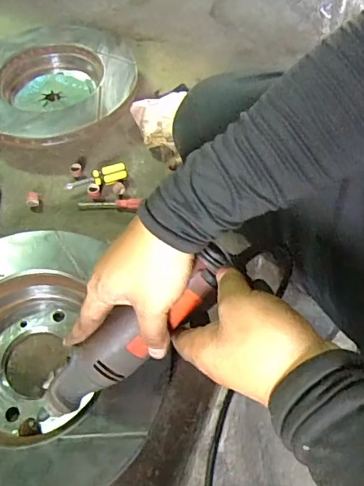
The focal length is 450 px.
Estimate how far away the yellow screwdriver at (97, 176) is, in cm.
58.1
